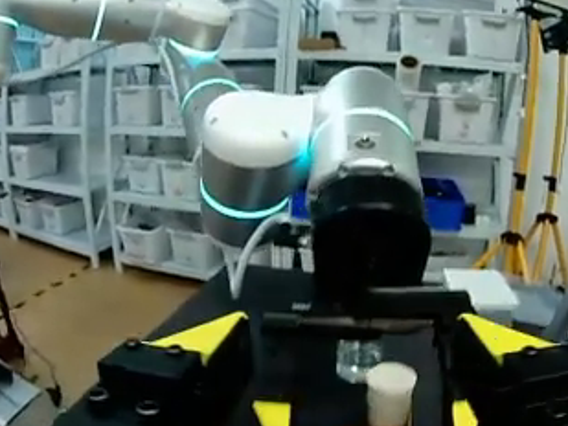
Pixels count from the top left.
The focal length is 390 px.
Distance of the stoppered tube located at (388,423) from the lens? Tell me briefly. From the viewpoint of this photo, the stoppered tube located at (388,423) is 0.15 metres away.
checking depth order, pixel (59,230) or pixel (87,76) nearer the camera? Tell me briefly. Of pixel (87,76) and pixel (59,230), the one nearer the lens is pixel (87,76).
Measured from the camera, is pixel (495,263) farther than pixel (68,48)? no
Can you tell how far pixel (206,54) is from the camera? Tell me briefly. From where the picture was taken, pixel (206,54) is about 0.62 metres away.
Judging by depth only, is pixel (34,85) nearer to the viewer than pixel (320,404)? no
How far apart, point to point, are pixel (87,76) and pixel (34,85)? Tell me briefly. Pixel (87,76) and pixel (34,85) are 1.33 metres apart.
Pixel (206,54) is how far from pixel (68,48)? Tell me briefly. Pixel (206,54) lies at a distance from pixel (68,48) of about 2.27 metres.
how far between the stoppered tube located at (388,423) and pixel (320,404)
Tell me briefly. The straight-line distance between the stoppered tube located at (388,423) and pixel (320,404) is 0.30 metres.
